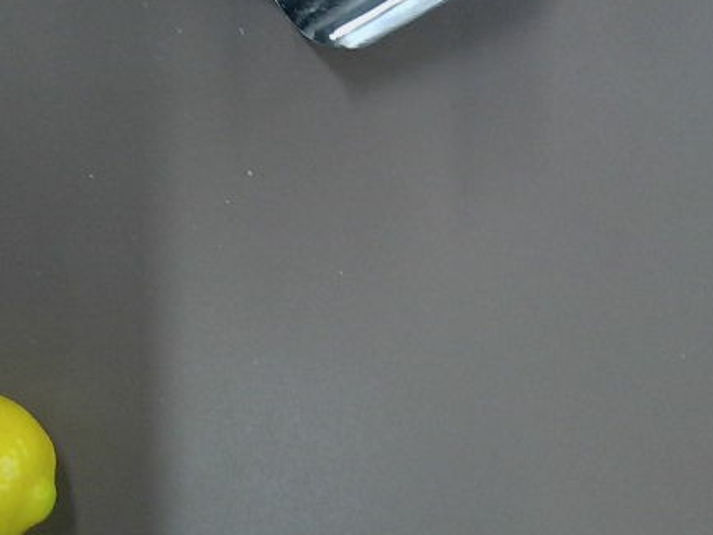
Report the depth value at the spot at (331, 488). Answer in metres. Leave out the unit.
0.361

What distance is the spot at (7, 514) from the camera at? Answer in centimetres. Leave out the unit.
29.8

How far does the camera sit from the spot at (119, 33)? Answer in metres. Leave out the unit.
0.331

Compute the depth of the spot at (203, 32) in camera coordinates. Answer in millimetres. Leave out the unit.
334

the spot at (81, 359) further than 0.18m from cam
Yes

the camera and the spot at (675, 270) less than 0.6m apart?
Yes

